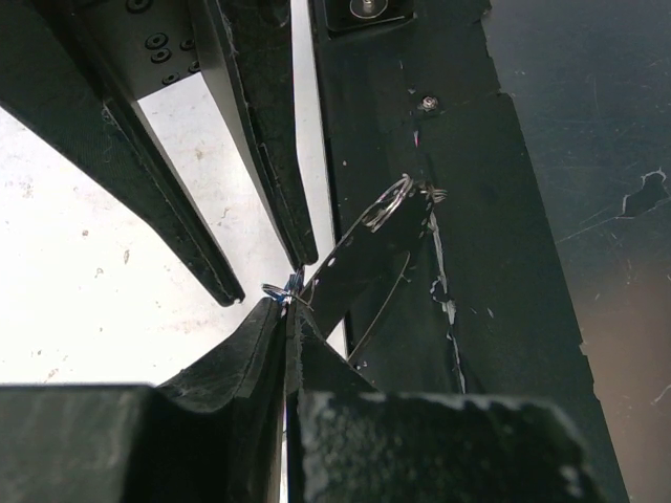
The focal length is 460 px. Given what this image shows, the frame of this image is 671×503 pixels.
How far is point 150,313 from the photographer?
0.311 metres

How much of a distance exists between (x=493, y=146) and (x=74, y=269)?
1.045ft

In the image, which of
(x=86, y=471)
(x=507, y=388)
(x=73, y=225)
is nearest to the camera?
(x=86, y=471)

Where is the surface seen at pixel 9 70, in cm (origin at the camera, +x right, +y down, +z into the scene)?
(-6.3, -3.5, 8.2)

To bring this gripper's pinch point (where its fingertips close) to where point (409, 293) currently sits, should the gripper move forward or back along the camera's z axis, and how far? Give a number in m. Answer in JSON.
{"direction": "forward", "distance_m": 0.147}

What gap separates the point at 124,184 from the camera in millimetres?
108

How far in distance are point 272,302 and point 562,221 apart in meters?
0.232

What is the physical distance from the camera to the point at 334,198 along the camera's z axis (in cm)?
32.3

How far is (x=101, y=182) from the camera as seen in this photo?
0.105 metres

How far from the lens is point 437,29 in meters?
0.360

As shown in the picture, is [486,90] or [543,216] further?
[486,90]

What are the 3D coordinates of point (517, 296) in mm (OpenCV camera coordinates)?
(110, 27, 285)

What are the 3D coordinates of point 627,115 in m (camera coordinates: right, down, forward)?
(0.194, -0.090, 0.316)

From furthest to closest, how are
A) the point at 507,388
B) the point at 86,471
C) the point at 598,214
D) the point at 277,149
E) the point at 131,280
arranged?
the point at 131,280, the point at 598,214, the point at 507,388, the point at 277,149, the point at 86,471

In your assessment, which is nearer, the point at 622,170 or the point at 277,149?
the point at 277,149

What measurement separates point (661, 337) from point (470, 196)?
13.4 cm

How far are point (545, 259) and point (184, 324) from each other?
23.9cm

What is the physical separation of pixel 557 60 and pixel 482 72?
5.2 cm

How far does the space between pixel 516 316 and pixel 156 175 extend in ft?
0.776

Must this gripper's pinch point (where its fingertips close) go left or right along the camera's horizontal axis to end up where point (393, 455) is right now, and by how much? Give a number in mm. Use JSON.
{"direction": "right", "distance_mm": 21}

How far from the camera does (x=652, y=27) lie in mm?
337

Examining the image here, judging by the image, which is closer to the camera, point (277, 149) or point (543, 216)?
point (277, 149)

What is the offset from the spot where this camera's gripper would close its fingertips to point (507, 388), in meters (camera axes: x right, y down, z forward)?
(0.116, 0.060, 0.120)

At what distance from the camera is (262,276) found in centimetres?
31.0

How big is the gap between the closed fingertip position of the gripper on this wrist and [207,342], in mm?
171

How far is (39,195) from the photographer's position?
35.8 cm

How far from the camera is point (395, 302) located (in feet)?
0.966
